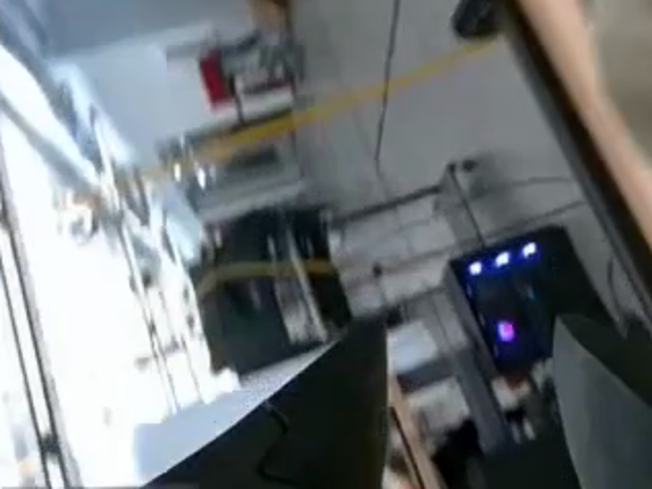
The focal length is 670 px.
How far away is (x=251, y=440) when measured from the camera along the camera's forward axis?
0.223 ft

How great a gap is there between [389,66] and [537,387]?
227.8cm

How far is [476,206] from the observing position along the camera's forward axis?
125.67 inches

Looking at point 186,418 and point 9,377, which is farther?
point 9,377

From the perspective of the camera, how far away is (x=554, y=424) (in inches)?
99.80

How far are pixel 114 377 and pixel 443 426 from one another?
6.985 feet

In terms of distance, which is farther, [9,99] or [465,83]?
[9,99]

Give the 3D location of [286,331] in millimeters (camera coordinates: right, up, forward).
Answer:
(-162, -384, 2998)

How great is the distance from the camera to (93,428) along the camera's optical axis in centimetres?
383.1

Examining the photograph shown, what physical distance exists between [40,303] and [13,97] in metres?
1.392

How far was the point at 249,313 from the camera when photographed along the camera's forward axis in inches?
119.24

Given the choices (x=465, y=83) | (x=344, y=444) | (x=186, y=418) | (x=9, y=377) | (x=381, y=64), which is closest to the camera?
(x=344, y=444)

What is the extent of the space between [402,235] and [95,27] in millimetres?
2808

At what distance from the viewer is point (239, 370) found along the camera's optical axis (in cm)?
298.5

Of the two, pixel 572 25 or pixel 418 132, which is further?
pixel 418 132

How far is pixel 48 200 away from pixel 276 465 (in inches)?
182.06

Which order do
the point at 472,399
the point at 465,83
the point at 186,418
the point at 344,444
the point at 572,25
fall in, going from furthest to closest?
the point at 186,418
the point at 465,83
the point at 472,399
the point at 572,25
the point at 344,444

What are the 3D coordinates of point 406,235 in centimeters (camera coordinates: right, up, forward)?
(48.1, 5.6, 389.9)

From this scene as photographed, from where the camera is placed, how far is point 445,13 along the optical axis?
2.929m

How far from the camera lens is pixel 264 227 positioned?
312.3 centimetres

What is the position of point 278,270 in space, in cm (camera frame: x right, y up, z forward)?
(-20.1, -11.4, 304.4)

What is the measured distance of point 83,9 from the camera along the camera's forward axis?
193.23 inches

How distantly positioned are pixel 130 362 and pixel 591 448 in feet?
13.714
